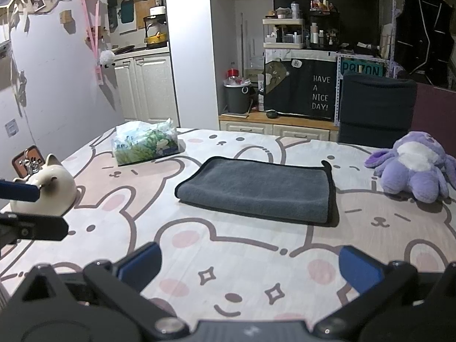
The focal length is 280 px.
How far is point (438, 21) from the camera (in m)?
1.391
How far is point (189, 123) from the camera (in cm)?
260.7
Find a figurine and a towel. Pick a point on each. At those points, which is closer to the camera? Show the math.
Figurine: at (49, 187), depth ~ 47.3 cm
Towel: at (258, 191), depth ~ 54.5 cm
Comparison: 47.3 < 54.5
Closer to the camera: figurine
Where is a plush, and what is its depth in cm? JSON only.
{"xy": [418, 170], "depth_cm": 49.3}
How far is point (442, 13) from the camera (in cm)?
134.2
